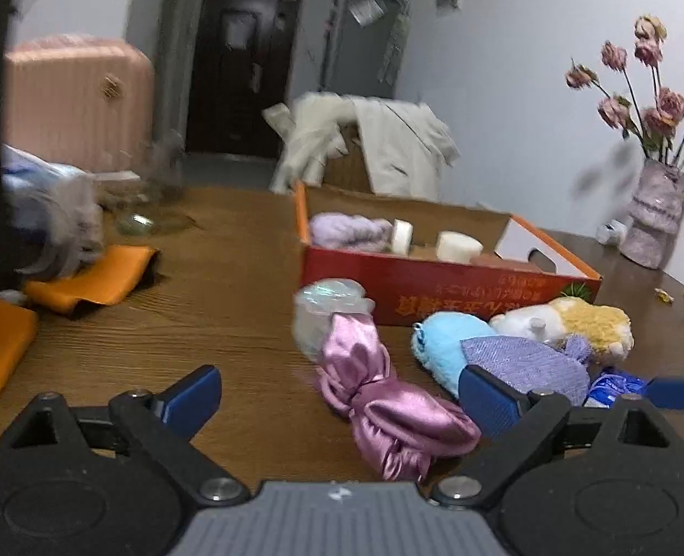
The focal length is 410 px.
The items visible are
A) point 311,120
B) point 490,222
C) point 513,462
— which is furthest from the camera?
point 311,120

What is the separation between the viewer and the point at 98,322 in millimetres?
298

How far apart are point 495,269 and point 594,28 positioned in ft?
3.87

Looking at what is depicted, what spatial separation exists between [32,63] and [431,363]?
1.995ft

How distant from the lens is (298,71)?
168.38 inches

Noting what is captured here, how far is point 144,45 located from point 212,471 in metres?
3.39

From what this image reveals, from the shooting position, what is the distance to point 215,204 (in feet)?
2.01

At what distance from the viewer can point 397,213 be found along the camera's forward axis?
22.21 inches

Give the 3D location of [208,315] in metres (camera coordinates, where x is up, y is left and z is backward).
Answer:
(-0.032, 0.116, -0.340)

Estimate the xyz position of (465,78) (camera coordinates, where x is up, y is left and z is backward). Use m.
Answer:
(1.013, -0.630, -1.837)

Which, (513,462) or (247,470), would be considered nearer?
(513,462)

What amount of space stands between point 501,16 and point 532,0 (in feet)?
0.84

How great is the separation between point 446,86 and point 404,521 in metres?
2.38

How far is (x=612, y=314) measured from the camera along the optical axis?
304 millimetres

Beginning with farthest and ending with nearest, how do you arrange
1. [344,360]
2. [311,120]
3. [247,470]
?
[311,120] > [344,360] > [247,470]

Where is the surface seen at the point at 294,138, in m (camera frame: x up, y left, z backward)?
(0.425, 0.143, -1.189)

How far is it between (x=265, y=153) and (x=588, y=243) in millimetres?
4314

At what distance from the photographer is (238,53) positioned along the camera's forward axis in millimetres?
4076

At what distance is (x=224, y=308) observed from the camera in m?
0.35

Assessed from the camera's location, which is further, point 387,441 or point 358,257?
point 358,257

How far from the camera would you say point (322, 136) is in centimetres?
117.6

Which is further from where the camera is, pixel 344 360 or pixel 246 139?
pixel 246 139

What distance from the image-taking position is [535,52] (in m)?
1.27
